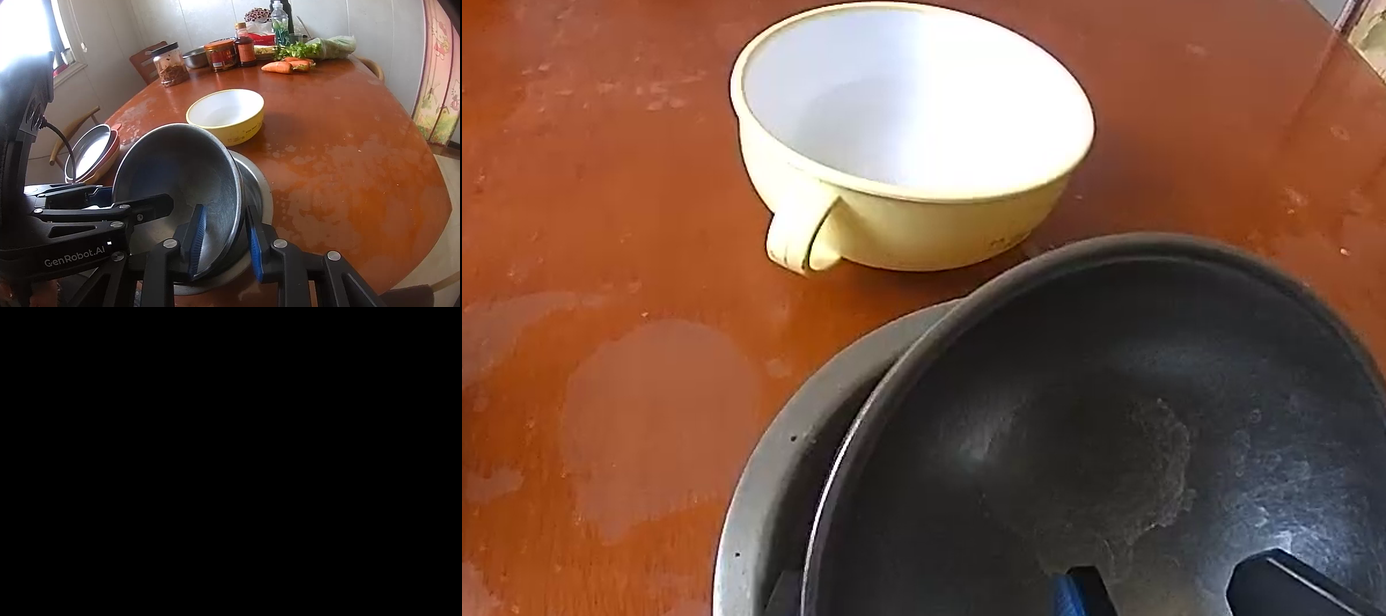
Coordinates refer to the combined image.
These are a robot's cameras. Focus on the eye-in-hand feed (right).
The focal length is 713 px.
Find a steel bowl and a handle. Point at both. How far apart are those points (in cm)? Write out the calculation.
Steel bowl: at (1105, 476), depth: about 14.2 cm
Handle: at (803, 228), depth: about 17.6 cm
Offset in the image plane: about 9.1 cm
Depth offset = 17.6 - 14.2 = 3.4 cm
Total distance = sqrt(offset in the image plane^2 + depth offset^2) = sqrt(9.1^2 + 3.4^2) = 9.7 cm
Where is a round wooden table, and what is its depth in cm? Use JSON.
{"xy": [550, 291], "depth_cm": 19.6}
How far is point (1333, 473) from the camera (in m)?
0.133
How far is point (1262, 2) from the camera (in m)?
0.446
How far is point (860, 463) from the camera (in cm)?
10.6
